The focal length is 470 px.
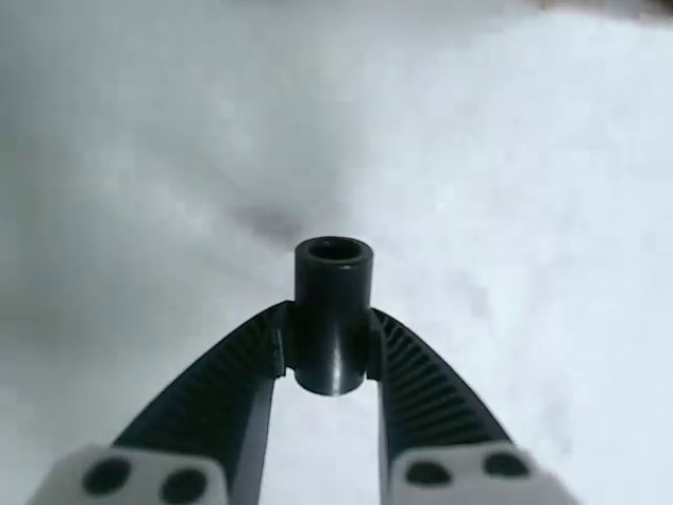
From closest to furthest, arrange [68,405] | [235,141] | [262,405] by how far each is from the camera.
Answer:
[262,405] → [235,141] → [68,405]

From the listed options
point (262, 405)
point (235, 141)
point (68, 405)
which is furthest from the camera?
point (68, 405)

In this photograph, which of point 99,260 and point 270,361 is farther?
point 99,260

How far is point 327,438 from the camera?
201mm

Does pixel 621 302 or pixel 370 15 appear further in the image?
pixel 621 302

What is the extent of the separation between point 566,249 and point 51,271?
0.175m

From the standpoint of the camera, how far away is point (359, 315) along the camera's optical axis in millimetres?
125

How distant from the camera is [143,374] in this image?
0.627 ft

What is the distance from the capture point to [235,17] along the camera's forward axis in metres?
0.125

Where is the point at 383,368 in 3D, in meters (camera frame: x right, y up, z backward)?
(0.009, -0.026, -0.107)

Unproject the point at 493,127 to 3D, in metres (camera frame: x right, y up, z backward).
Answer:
(0.042, 0.036, -0.136)

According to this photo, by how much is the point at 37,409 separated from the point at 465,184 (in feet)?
0.657

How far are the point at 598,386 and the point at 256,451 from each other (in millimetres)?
147

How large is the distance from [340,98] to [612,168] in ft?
0.271

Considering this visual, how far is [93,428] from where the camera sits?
0.210m

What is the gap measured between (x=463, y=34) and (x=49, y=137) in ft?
0.403

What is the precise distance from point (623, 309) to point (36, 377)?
227mm

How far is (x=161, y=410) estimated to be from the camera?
0.092m

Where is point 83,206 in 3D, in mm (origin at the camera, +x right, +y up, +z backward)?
(-84, 15, -153)

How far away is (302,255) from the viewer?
12.2 cm

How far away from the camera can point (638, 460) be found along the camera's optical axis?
0.206m

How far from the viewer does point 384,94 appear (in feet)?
0.434

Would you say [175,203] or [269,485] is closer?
[175,203]
